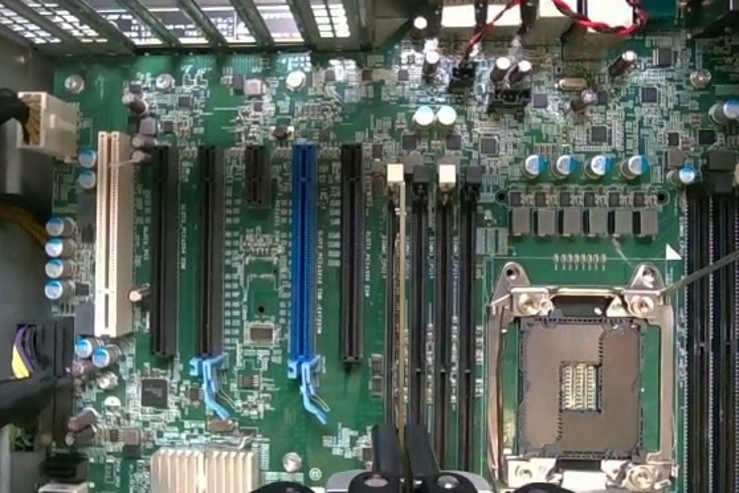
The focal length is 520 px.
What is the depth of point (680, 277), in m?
0.216
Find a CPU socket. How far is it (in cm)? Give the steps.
Pixel: (587, 378)
Endpoints: (486, 377), (676, 377)
Size in pixels = 676 - 486 = 190 px
Physical size: about 7.8 cm
Distance = focal length * physical size / size in pixels = 520 * 7.8 / 190 = 21.3 cm
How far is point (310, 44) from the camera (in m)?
0.223
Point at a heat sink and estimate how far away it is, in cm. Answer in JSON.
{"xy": [205, 484], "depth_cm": 21.9}
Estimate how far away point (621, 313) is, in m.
0.216
